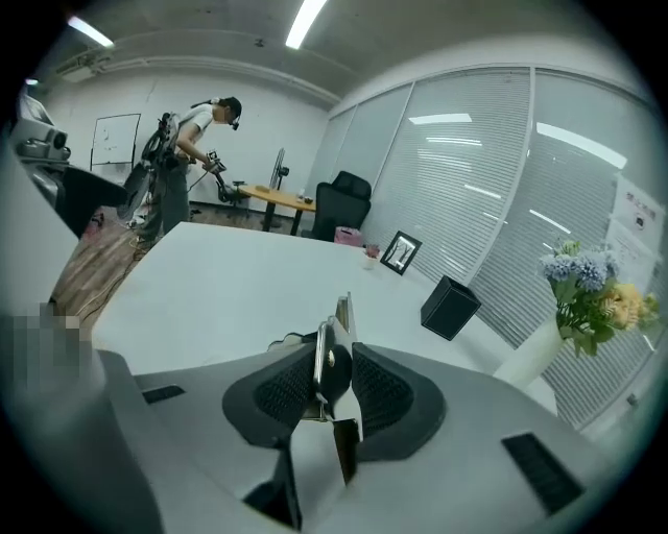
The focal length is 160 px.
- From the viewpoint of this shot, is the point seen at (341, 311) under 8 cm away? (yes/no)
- No.
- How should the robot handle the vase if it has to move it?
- Grip gently and keep it upright
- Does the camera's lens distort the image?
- Yes, strong fisheye distortion with dark corners
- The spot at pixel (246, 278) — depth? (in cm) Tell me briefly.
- Roughly 27.4 cm from the viewpoint.
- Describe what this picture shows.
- A wide-angle gripper view of an office with a white table holding a vase of flowers, a black box and a picture frame, while a person in a cap stands in the background.
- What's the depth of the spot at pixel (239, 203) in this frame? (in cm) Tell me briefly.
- Roughly 272.1 cm.
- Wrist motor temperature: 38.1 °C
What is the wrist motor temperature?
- 38.1 °C
